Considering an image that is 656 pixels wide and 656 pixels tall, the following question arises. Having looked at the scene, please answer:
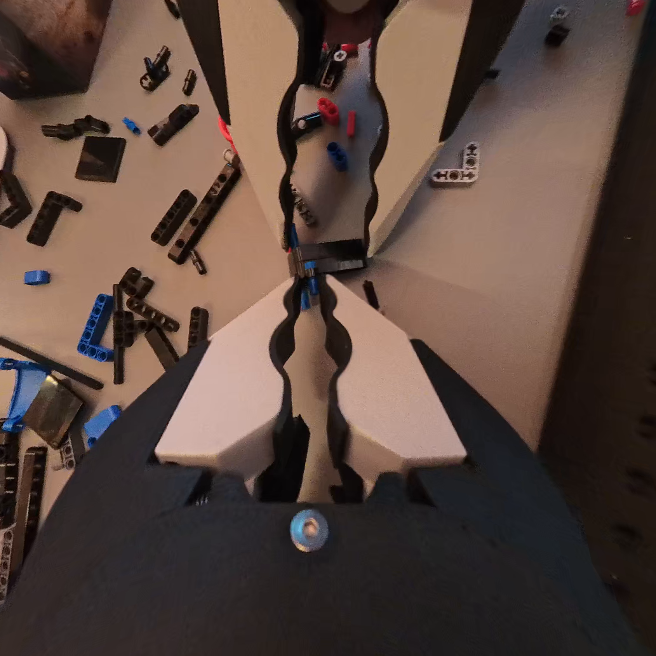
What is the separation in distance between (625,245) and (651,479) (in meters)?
0.097

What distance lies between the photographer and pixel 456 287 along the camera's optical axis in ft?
0.551

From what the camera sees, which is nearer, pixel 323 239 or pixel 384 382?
pixel 384 382

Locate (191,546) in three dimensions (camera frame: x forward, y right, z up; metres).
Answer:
(0.048, -0.021, -0.033)

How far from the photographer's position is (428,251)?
17.2 centimetres

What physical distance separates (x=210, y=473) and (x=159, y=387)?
0.029 meters

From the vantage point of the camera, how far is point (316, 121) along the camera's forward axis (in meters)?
0.181

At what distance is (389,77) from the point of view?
0.097 meters

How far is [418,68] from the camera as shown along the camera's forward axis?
0.095 m

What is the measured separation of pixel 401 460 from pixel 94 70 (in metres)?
0.327

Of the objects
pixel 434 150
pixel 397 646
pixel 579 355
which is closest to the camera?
pixel 397 646

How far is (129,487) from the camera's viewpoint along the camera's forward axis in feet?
0.191

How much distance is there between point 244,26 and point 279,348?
0.100 metres

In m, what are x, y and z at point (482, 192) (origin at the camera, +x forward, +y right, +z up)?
(0.171, 0.083, 0.074)

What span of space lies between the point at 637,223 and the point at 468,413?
0.142 meters

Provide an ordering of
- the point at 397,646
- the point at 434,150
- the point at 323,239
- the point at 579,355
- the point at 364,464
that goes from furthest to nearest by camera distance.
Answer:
the point at 323,239 > the point at 579,355 > the point at 434,150 > the point at 364,464 > the point at 397,646

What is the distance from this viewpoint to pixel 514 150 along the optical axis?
17.0 cm

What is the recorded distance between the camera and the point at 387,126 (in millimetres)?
111

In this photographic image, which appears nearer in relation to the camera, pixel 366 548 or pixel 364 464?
pixel 366 548

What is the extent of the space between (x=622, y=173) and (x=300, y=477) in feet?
0.716

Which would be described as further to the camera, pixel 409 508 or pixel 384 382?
pixel 384 382

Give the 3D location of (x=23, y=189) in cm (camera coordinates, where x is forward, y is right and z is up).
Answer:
(21.5, -22.6, 10.3)

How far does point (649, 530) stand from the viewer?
131 mm
